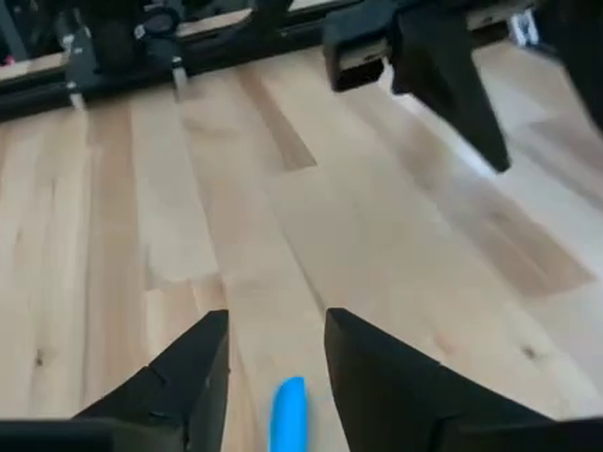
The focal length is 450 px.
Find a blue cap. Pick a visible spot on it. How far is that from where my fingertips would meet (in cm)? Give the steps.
Where the fingertips would meet: pixel (281, 332), depth ≈ 11.0 cm
Blue cap: pixel (289, 422), depth ≈ 17.6 cm
Ahead = object depth - fingertip depth = 17.6 - 11.0 = 6.6 cm
Right of the fingertips ≈ 0.9 cm
Down from the fingertips ≈ 4.7 cm
Straight-line distance = √(ahead² + right² + down²) = √(6.6² + 0.9² + 4.7²) = 8.2 cm
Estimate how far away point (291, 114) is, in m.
0.380
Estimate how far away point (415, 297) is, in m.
0.224
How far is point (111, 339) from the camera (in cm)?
23.4
